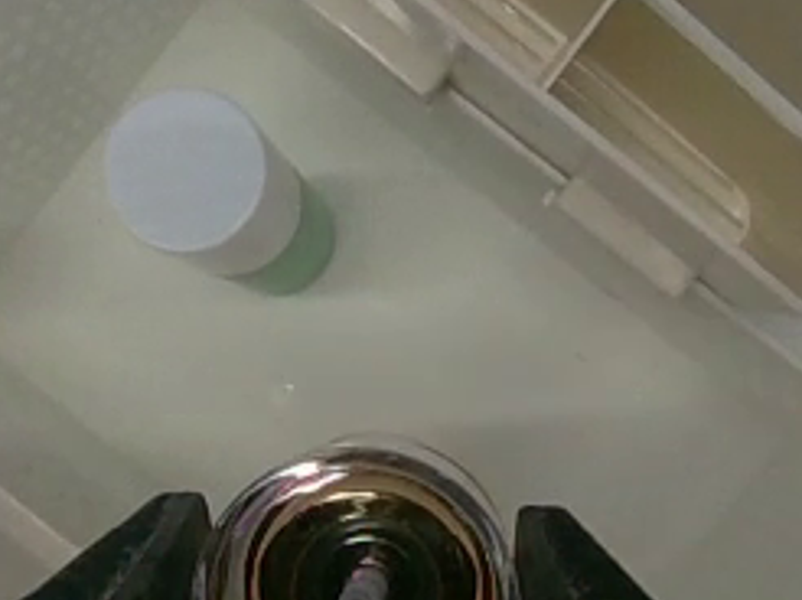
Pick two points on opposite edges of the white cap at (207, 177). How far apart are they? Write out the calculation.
Actual span ≈ 2.9 cm
Opposite edges: (142, 243), (257, 128)
Span in pixels = sqrt((257 - 142)^2 + (243 - 128)^2) = 163 px
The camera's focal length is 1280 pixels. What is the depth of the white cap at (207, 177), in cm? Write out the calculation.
Depth = focal length * actual span / span in pixels = 1280 * 2.9 / 163 = 22.8 cm
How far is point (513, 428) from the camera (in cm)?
33.8
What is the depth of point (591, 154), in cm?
20.7
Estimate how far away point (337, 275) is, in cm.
33.9
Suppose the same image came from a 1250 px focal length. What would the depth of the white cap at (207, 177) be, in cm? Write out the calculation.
Depth = focal length * actual span / span in pixels = 1250 * 2.9 / 163 = 22.2 cm
